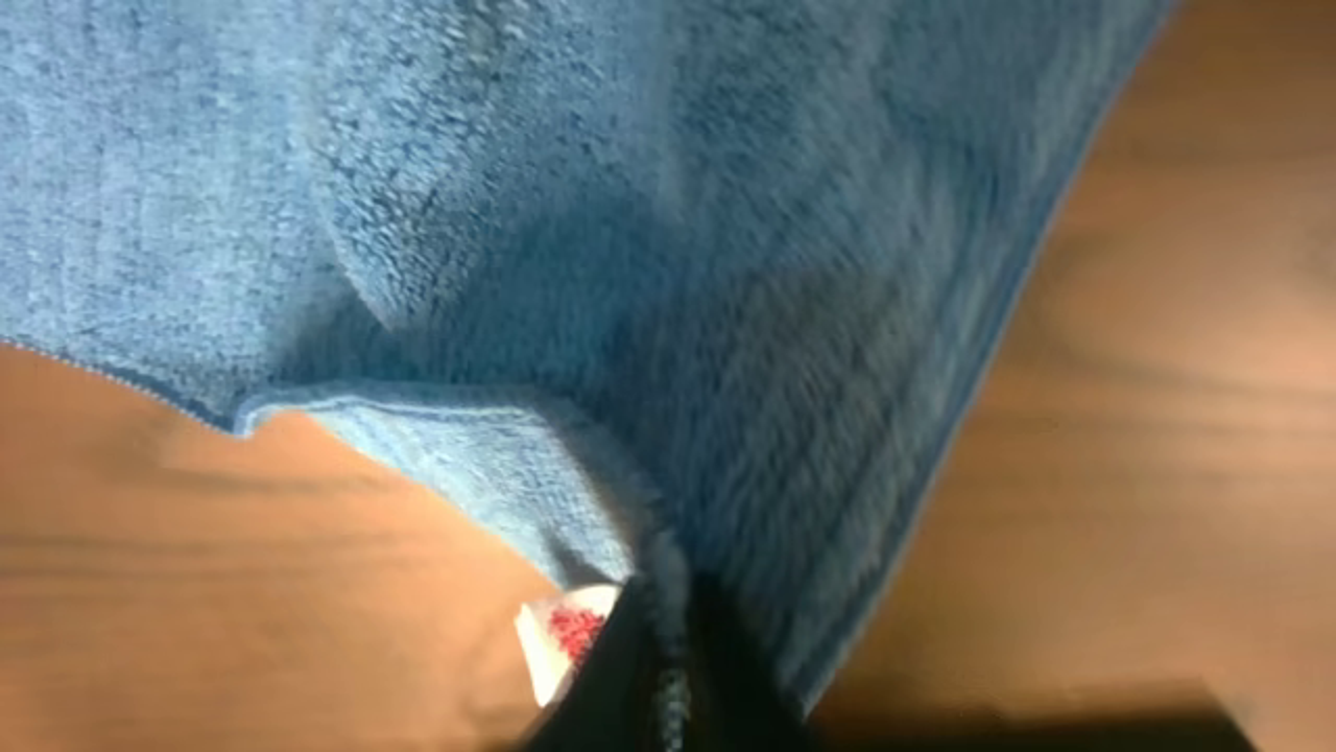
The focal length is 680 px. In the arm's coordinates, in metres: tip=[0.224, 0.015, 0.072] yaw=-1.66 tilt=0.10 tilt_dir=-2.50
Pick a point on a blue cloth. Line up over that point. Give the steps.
Blue cloth: pixel (606, 241)
Going straight down, the gripper lands at: (642, 358)
Gap right in the picture ~ -0.008 m
Gap up in the picture ~ 0.028 m
Picture right, in the arm's axes = (cos(yaw), sin(yaw)) = (cos(-1.66), sin(-1.66)) = (-0.089, -0.996)
Picture up, in the arm's axes = (-sin(yaw), cos(yaw)) = (0.996, -0.089)
Move = gap right * picture right + gap up * picture up = -0.008 * (-0.089, -0.996) + 0.028 * (0.996, -0.089) = (0.029, 0.005) m
Target = tip + move = (0.224, 0.015) + (0.029, 0.005) = (0.253, 0.020) m
Distance to move = sqrt(0.029**2 + 0.005**2) = 0.029 m
Lined up before the move (within 0.02 m)? 0.029 >= 0.02, so no
